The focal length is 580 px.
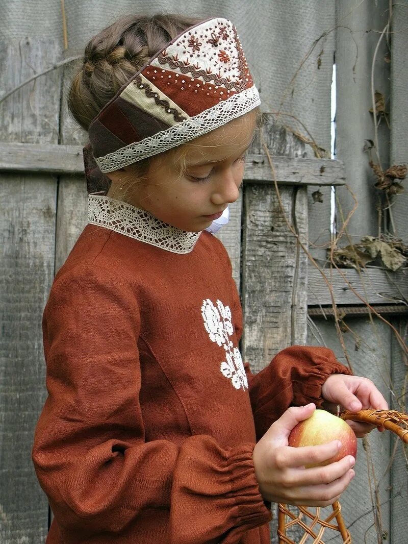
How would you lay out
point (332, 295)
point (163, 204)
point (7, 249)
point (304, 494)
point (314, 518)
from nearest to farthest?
point (304, 494), point (163, 204), point (314, 518), point (7, 249), point (332, 295)

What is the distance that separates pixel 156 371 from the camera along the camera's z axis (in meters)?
1.16

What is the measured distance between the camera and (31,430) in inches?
67.1

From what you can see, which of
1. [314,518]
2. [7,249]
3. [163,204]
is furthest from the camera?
[7,249]

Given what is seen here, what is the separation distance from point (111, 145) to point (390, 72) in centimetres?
154

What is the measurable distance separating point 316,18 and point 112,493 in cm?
187

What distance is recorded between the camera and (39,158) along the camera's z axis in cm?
168

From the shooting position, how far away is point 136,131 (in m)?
1.08

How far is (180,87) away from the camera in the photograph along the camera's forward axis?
3.47 feet

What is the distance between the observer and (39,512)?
1706 millimetres

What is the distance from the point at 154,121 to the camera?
107 centimetres

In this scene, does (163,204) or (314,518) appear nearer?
(163,204)

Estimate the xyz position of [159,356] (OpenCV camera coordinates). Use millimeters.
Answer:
(-89, 169, 1157)

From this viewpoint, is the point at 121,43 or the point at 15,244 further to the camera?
the point at 15,244

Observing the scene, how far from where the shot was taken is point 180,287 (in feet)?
4.05

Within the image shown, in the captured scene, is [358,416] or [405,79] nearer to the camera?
[358,416]

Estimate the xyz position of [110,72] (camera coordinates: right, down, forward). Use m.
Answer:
(-0.18, -0.38, 1.10)

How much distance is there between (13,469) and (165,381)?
805mm

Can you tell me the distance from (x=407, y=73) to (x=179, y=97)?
1495 millimetres

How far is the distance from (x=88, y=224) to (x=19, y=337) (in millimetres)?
598

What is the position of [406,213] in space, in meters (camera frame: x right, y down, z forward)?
(0.78, -0.23, 2.23)

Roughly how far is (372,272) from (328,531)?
100 cm

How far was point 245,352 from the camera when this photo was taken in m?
1.86
